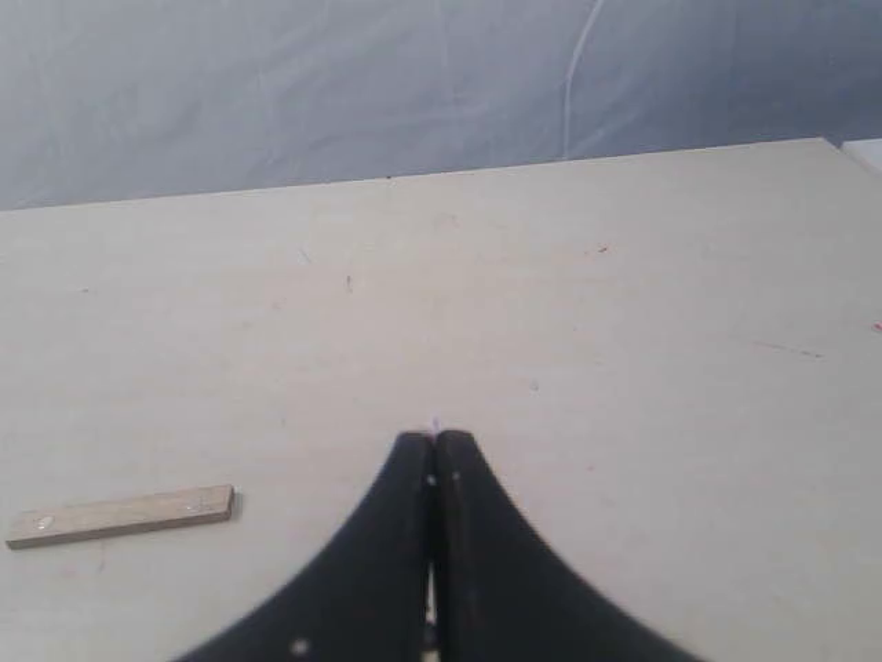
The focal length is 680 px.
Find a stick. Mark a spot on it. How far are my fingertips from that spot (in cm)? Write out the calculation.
Where the fingertips would meet: at (436, 483), depth ≈ 12.0 cm
Stick: at (119, 513), depth ≈ 35.3 cm
Forward = object depth - fingertip depth = 35.3 - 12.0 = 23.3 cm
Right of the fingertips ≈ -16.4 cm
Down from the fingertips ≈ 7.7 cm
Distance = sqrt(forward^2 + right^2 + down^2) = sqrt(23.3^2 + (-16.4)^2 + 7.7^2) = 29.5 cm
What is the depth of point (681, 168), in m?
0.66
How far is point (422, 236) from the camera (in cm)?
58.8
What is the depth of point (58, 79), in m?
0.79
